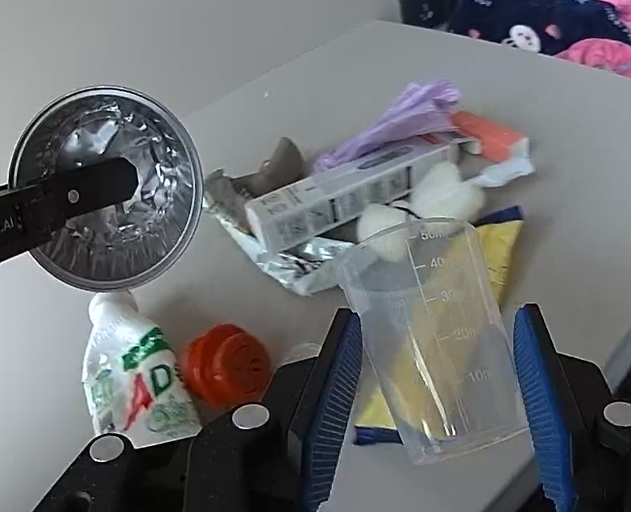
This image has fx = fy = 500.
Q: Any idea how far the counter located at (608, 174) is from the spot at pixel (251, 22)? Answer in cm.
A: 42.6 centimeters
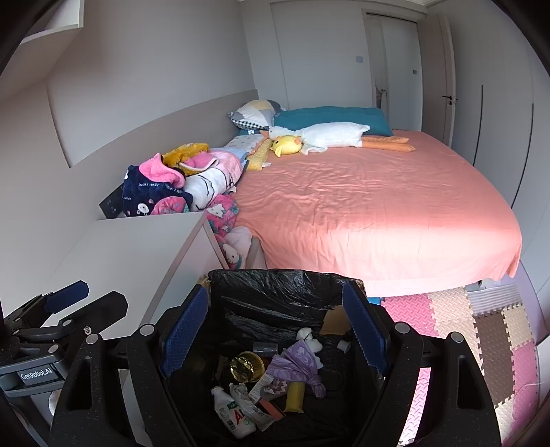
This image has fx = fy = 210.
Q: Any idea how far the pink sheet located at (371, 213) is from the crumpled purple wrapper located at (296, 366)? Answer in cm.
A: 64.4 centimeters
